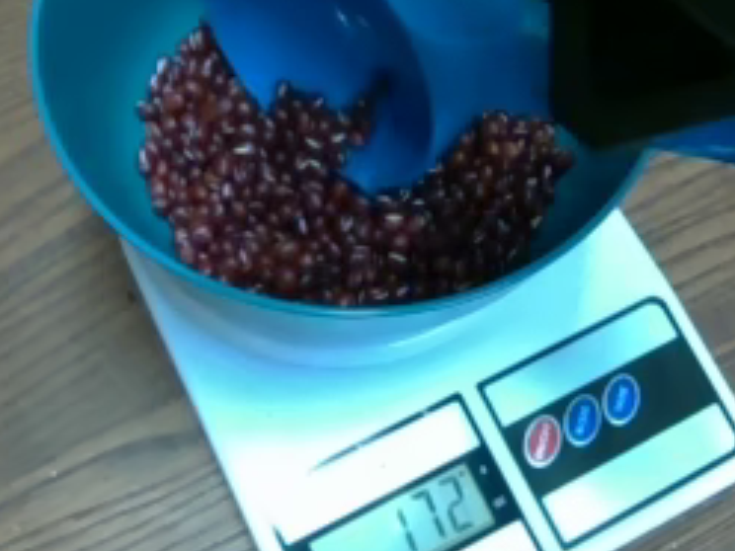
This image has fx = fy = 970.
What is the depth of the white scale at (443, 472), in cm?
30.7
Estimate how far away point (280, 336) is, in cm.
26.4
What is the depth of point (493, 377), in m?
0.298
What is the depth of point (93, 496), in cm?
30.0
